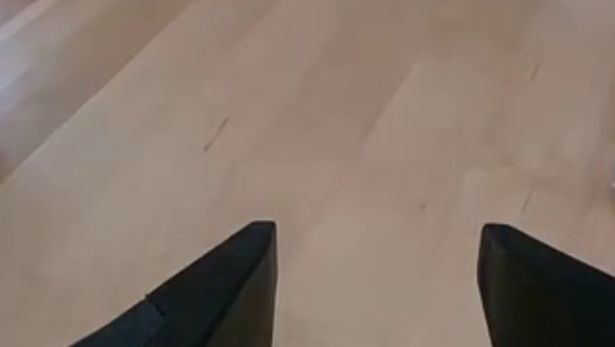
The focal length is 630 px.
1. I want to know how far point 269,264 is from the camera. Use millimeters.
97 mm
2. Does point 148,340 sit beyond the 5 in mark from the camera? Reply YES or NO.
NO
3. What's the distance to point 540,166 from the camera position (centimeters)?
27.7 cm
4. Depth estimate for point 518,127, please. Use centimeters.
29.4 cm
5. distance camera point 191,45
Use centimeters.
35.1 cm
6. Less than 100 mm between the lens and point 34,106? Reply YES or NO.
NO
